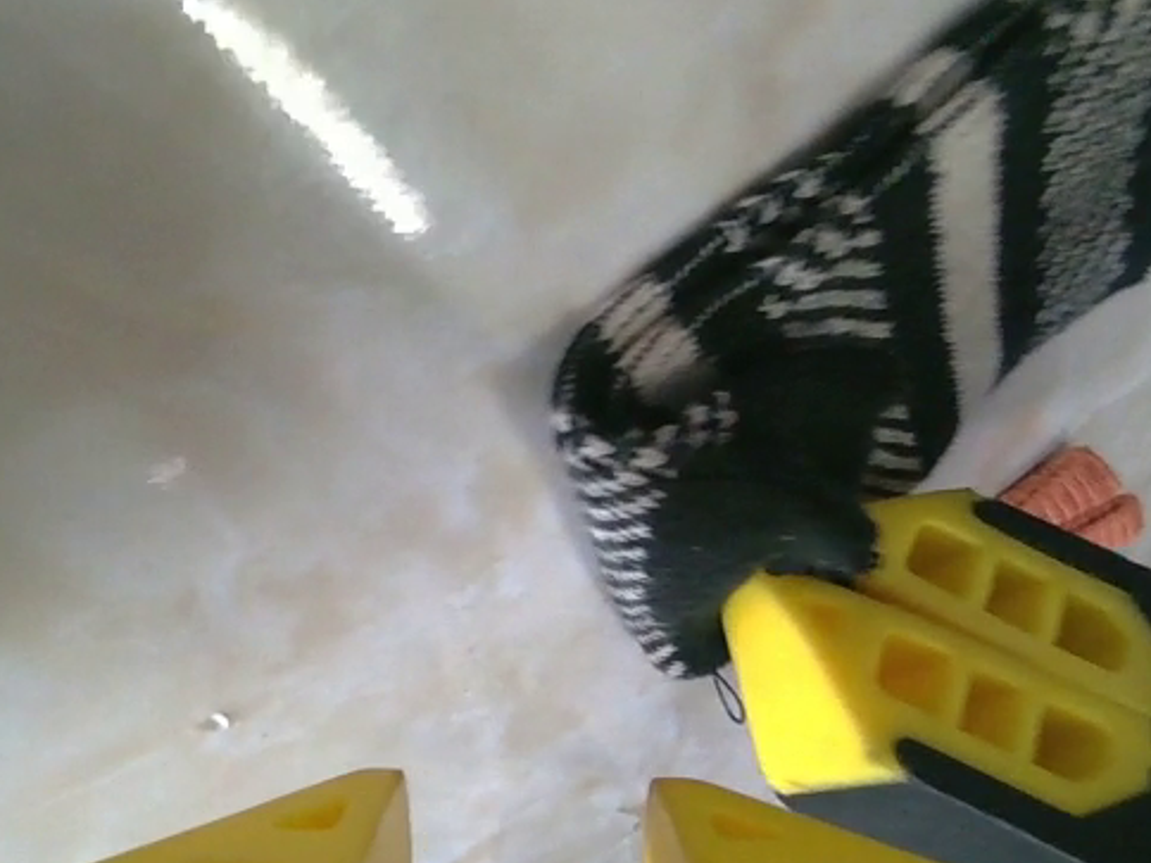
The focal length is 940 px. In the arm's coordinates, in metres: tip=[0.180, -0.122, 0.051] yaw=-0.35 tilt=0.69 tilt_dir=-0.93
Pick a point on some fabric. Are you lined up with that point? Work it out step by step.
Fabric: pixel (1085, 143)
Spot straight below the gripper: (348, 563)
Error right in the image ≈ 0.109 m
Error up in the image ≈ 0.030 m
Image right, in the arm's axes = (cos(yaw), sin(yaw)) = (cos(-0.35), sin(-0.35)) = (0.939, -0.343)
Image up, in the arm's axes = (-sin(yaw), cos(yaw)) = (0.343, 0.939)
Move = error right × image right + error up × image up = 0.109 × (0.939, -0.343) + 0.030 × (0.343, 0.939) = (0.113, -0.009) m
New position = tip + move = (0.180, -0.122) + (0.113, -0.009) = (0.293, -0.131) m
Length of the move = √(0.113² + (-0.009)²) = 0.113 m
Lined up (within 0.02 m)? 0.113 ≥ 0.02, so no
